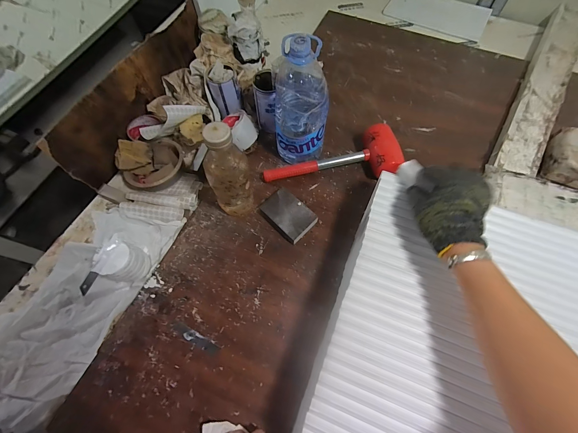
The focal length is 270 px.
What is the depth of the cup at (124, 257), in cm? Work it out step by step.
Endpoints: (95, 251), (149, 273)
Real span ≈ 10.9 cm
Span in the image = sqrt((149 - 95)^2 + (273 - 251)^2) = 58 px
Distance = focal length * real span / span in the image = 270 * 10.9 / 58 = 50.7 cm
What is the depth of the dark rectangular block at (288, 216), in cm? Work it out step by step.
Endpoints: (269, 196), (306, 233)
Real span ≈ 10.7 cm
Span in the image = sqrt((306 - 269)^2 + (233 - 196)^2) = 52 px
Distance = focal length * real span / span in the image = 270 * 10.7 / 52 = 55.6 cm
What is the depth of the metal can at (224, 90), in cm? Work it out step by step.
Endpoints: (215, 62), (237, 113)
Real span ≈ 12.8 cm
Span in the image = sqrt((237 - 215)^2 + (113 - 62)^2) = 56 px
Distance = focal length * real span / span in the image = 270 * 12.8 / 56 = 61.7 cm
